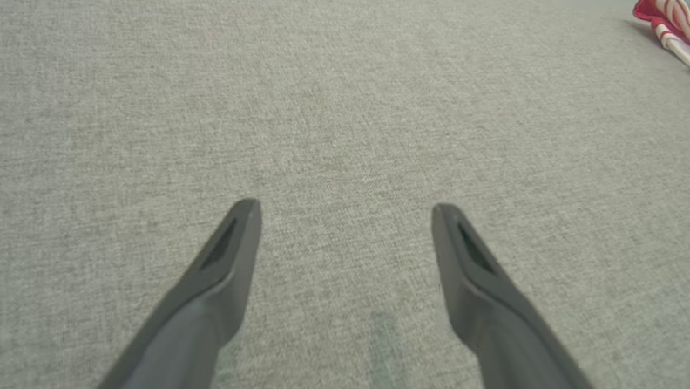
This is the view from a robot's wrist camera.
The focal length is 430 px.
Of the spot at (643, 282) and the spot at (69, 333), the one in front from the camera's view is the spot at (69, 333).
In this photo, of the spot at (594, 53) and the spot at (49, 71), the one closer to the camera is the spot at (49, 71).
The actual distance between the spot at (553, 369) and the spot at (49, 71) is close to 18.6 centimeters.
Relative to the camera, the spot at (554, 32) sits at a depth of 30.1 centimeters.
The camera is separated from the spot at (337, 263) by 13.5 centimeters.
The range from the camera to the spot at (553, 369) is 6.4 centimeters.
